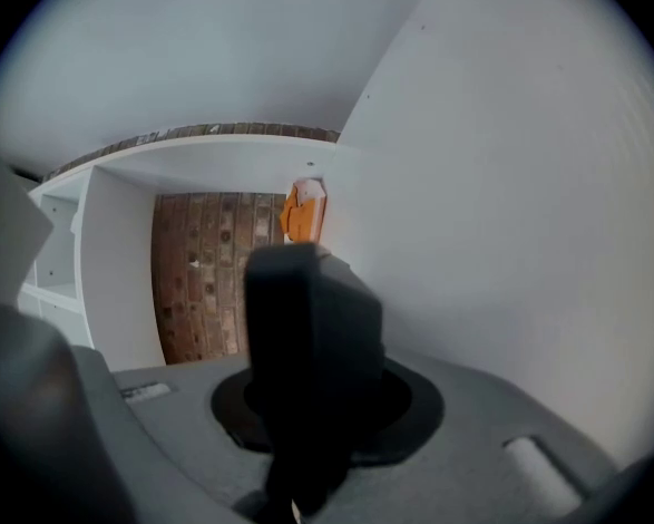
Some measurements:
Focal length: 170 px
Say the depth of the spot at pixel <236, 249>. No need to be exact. 51 centimetres
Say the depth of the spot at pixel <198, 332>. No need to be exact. 48 centimetres
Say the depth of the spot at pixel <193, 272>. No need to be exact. 47 centimetres
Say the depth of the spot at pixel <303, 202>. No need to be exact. 31 centimetres
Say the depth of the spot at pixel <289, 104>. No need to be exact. 40 centimetres
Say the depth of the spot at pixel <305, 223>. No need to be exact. 33 centimetres
